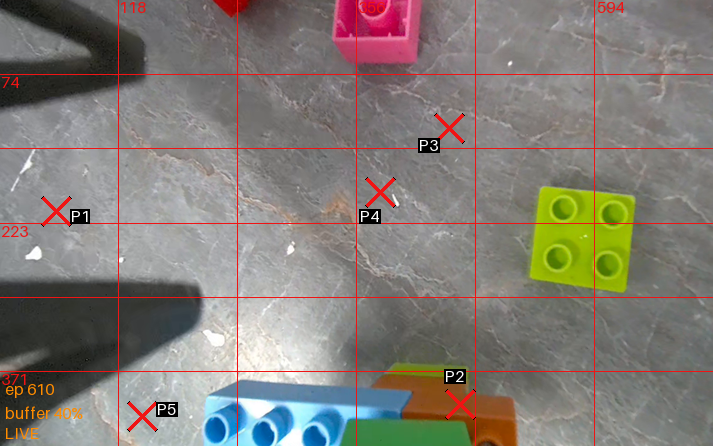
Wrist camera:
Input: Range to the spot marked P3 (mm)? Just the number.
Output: 178
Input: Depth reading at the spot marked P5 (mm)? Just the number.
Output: 214
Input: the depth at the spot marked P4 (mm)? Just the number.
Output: 186
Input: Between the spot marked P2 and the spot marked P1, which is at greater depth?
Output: spot marked P1
